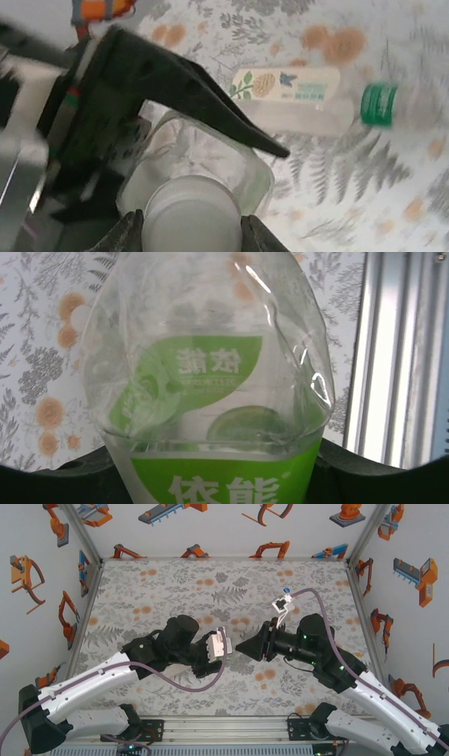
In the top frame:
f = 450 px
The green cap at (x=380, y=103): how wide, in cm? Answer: 2.6 centimetres
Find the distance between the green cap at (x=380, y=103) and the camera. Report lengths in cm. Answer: 38.4 centimetres
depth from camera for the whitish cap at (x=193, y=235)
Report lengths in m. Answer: 0.135 metres
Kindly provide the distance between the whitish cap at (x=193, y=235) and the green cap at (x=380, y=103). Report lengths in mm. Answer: 304 millimetres
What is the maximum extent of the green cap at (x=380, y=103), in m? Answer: 0.037 metres
